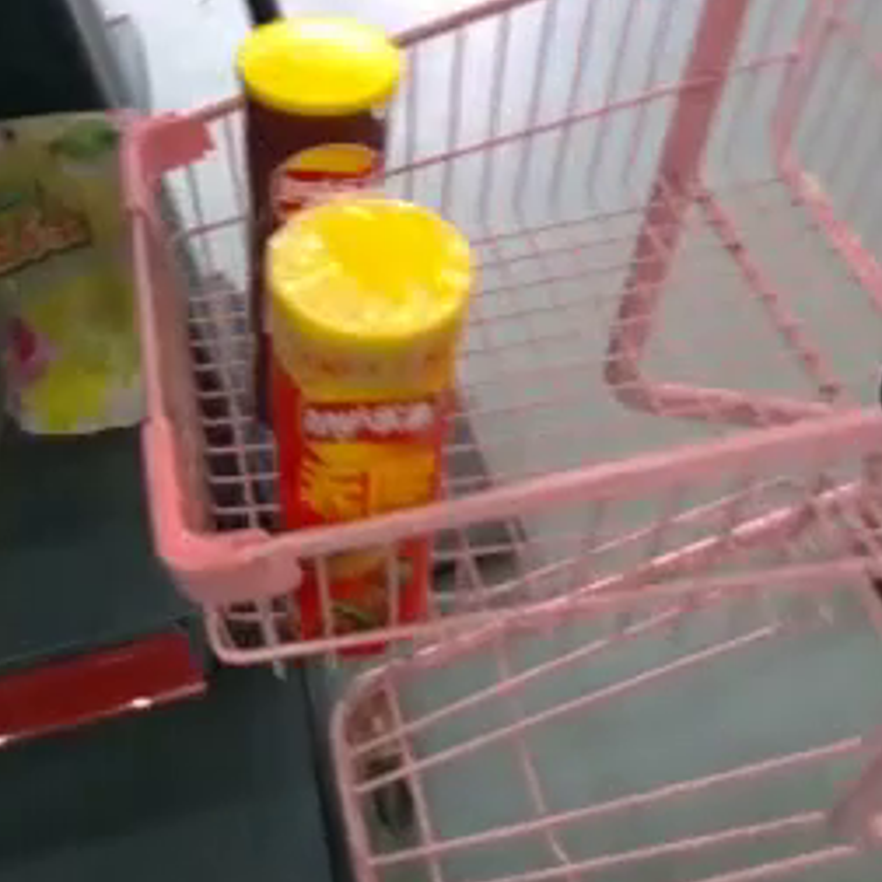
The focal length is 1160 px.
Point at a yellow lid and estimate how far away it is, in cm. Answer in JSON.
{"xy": [323, 64], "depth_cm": 47.2}
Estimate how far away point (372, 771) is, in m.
1.030
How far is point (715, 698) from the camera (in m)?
1.106
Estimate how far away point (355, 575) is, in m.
0.464
